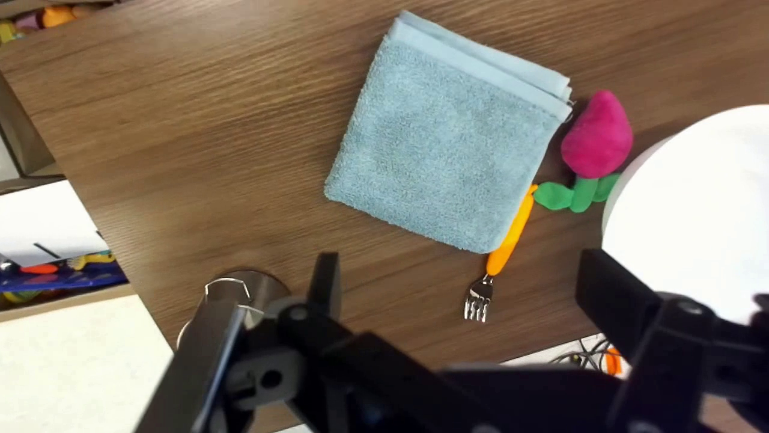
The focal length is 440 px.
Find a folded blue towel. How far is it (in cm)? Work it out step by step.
Location: (447, 141)
Edges: (413, 231), (487, 47)
Size in the image = sqrt((487 - 413)^2 + (231 - 47)^2) = 198 px
Actual size: about 16.5 cm
Distance from the camera = focal length * actual size / size in the image = 440 * 16.5 / 198 = 36.7 cm
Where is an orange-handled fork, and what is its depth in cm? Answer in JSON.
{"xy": [503, 252], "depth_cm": 43.1}
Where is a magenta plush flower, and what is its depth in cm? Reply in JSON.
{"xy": [595, 150], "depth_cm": 35.3}
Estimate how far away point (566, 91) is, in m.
0.359
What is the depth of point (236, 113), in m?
0.367
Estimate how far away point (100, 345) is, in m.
1.316
